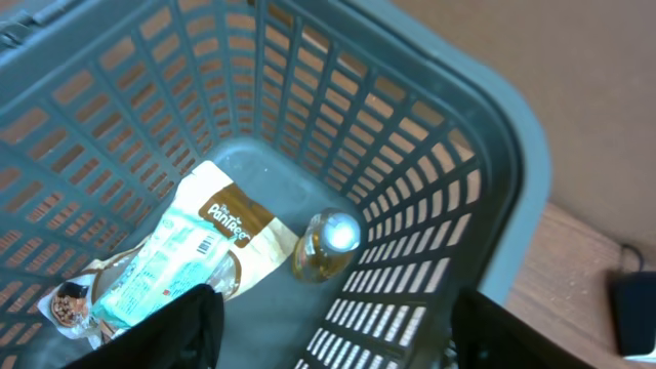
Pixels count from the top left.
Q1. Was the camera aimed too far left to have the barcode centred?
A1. no

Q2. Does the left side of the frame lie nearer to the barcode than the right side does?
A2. yes

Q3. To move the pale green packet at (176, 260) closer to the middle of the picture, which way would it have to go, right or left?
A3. right

